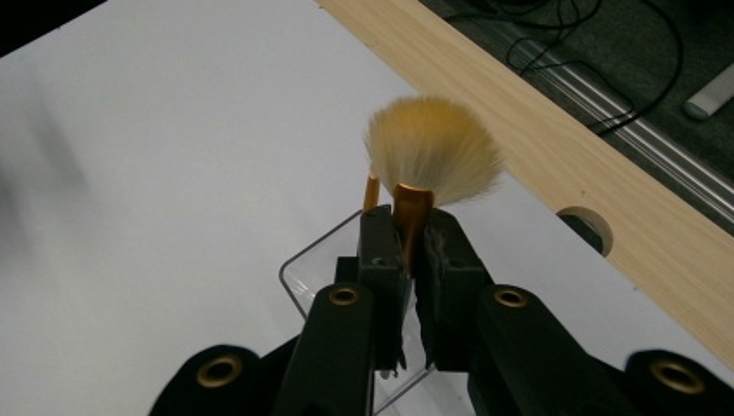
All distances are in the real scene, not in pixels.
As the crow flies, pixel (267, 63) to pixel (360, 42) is 10.1 cm.
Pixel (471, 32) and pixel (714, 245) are 126.4 cm apart.
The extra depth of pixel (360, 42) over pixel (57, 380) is 10.3 cm.
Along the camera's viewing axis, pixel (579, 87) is 122.3 cm out.
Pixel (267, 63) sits 39.7 cm from the camera.
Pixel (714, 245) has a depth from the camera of 30.1 cm.
